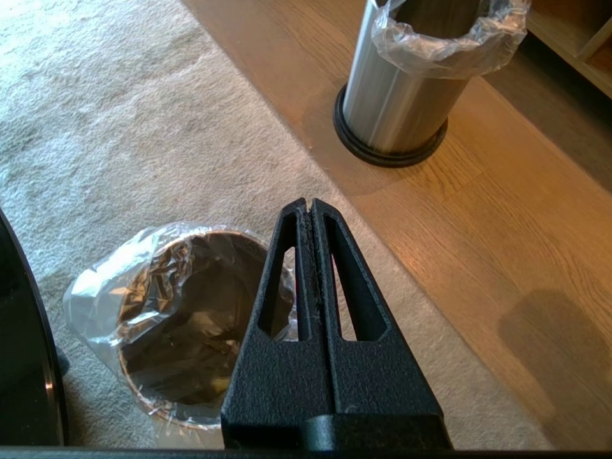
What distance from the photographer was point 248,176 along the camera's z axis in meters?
0.827

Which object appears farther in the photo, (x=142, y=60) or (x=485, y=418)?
(x=142, y=60)

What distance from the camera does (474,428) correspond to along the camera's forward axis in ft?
2.268

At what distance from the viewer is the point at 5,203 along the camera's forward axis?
0.765 metres

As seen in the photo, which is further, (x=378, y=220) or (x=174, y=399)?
(x=378, y=220)

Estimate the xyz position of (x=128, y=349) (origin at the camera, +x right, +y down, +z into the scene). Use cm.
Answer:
(-18.0, 12.1, 40.2)

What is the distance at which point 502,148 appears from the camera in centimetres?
89.8

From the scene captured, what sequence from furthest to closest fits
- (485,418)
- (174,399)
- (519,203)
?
(519,203) > (485,418) > (174,399)

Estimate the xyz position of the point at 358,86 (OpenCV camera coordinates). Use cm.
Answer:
(9.3, -26.2, 77.3)

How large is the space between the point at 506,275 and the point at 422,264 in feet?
0.511

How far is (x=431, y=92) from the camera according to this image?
679 mm

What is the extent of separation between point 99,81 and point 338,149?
54.5 centimetres

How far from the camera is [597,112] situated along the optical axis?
94.5 cm

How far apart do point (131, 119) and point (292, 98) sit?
0.348 meters

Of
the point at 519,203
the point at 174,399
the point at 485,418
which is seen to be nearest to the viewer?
the point at 174,399

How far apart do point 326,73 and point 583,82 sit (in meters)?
0.573

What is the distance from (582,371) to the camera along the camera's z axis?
74.2cm

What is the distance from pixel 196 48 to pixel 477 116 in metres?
0.639

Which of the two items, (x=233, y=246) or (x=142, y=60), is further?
(x=142, y=60)

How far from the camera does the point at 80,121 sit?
2.761 ft

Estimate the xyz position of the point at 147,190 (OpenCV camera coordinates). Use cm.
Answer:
(-31.5, -7.6, 79.8)

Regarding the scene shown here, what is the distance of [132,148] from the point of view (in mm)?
829

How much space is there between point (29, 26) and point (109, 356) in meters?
0.915
